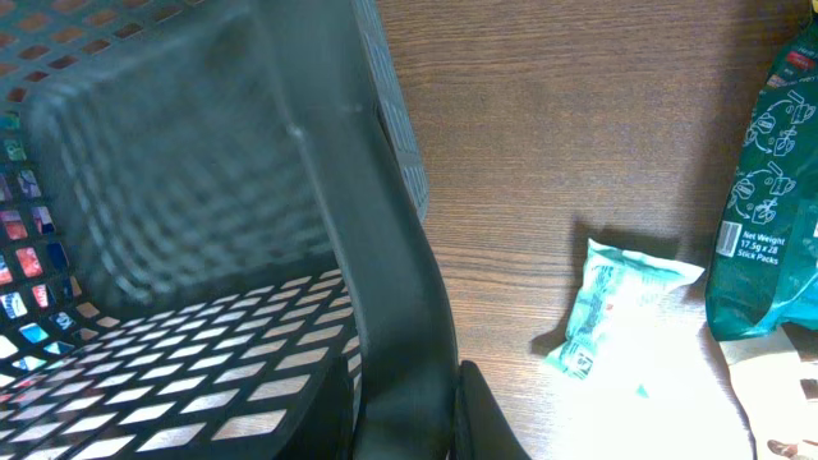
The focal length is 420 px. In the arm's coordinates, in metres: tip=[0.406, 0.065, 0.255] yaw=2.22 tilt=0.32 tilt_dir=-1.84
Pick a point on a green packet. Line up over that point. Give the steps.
Green packet: at (629, 279)
Where the gripper would land: (404, 380)
Gap right in the picture ≈ 0.121 m
Gap up in the picture ≈ -0.038 m (as if seen from straight overhead; perspective puts the point's pixel above the landing spot)
Picture right, in the arm's axes = (cos(yaw), sin(yaw)) = (cos(2.22), sin(2.22)) = (-0.605, 0.797)
Picture up, in the arm's axes = (-sin(yaw), cos(yaw)) = (-0.797, -0.605)
Move = gap right × picture right + gap up × picture up = 0.121 × (-0.605, 0.797) + (-0.038) × (-0.797, -0.605) = (-0.043, 0.119) m
New position = tip + move = (0.406, 0.065) + (-0.043, 0.119) = (0.363, 0.184) m
Length of the move = √((-0.043)² + 0.119²) = 0.127 m
Lined up already (within 0.02 m)? 0.127 ≥ 0.02, so no
